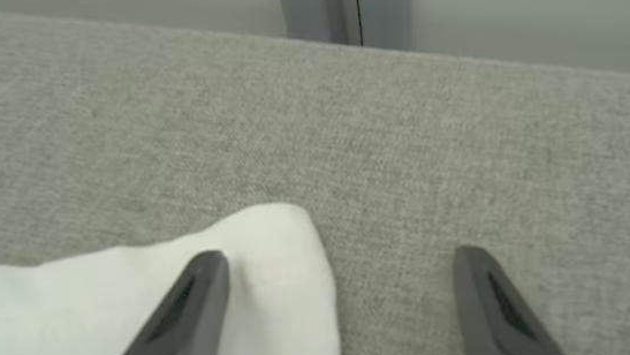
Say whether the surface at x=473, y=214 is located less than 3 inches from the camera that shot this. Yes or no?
no

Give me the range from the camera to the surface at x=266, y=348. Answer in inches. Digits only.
4.5

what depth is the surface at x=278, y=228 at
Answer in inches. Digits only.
5.1

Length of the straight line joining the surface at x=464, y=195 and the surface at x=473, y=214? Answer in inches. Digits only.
0.2

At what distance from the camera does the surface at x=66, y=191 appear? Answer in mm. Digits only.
150

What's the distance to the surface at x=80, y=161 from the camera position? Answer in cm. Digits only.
15.7

